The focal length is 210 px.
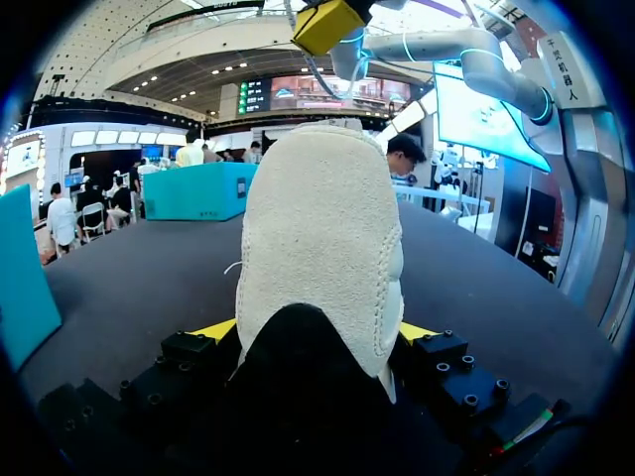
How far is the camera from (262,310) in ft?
0.221

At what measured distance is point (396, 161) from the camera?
110.7cm

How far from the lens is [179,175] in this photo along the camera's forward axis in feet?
1.399

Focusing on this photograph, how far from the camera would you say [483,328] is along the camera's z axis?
13.0 cm

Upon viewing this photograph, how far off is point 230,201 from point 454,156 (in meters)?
3.046

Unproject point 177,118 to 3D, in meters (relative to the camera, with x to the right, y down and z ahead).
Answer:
(-4.935, -4.438, 5.271)

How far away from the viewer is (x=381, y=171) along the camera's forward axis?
7.0 cm

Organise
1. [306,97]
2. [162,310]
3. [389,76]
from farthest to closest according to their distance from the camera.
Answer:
[306,97], [389,76], [162,310]

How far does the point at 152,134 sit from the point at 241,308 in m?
7.763

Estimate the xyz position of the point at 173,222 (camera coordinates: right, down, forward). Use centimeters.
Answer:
(-36.4, -5.2, 44.6)

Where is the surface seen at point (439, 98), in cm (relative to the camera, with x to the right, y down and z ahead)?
(84.8, -99.3, 100.0)

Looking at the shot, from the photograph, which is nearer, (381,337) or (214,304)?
(381,337)

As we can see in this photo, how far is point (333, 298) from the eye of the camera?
0.065 meters

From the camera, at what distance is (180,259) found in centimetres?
25.0

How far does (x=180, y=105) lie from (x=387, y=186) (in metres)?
8.602

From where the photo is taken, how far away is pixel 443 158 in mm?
2208

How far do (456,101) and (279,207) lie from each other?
1.642 metres

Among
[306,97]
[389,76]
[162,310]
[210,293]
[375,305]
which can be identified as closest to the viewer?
[375,305]

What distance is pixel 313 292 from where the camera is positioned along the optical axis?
66 millimetres

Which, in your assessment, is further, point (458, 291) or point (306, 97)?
point (306, 97)

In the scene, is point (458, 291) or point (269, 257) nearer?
point (269, 257)

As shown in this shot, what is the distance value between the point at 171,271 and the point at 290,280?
0.746 ft

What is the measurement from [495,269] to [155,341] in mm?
433
